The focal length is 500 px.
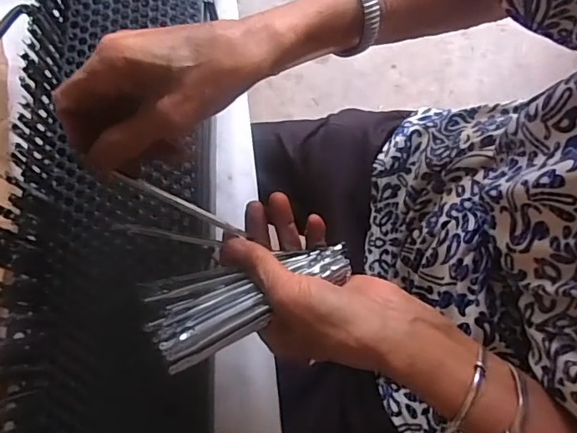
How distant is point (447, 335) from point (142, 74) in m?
0.235

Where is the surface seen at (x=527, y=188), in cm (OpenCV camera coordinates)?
(14.1, -1.8, 29.3)

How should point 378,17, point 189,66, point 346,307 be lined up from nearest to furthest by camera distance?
point 189,66 < point 346,307 < point 378,17

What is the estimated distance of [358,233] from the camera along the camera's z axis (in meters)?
0.544

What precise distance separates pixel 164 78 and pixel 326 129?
326 millimetres

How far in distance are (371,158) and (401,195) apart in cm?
6.1

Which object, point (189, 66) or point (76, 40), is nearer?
point (189, 66)

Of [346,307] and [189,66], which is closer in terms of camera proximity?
[189,66]

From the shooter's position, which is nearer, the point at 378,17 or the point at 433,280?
the point at 378,17

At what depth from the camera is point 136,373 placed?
1.592 feet

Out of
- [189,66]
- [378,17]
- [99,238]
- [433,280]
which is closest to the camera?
[189,66]

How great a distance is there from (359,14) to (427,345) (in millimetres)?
220

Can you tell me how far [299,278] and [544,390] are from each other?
16.4cm

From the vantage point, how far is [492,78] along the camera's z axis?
115.1 centimetres

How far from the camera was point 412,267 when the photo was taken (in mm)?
474

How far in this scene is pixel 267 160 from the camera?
0.584 metres

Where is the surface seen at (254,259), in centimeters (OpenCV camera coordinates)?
(-2.3, 2.8, 34.0)

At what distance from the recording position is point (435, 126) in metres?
0.487

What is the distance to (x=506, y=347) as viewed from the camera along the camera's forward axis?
1.223 feet

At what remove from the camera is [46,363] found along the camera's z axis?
18.12 inches

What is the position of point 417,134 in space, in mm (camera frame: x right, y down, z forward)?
(132, -86, 503)

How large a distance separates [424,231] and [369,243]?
0.092 metres

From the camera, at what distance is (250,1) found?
1.210 meters
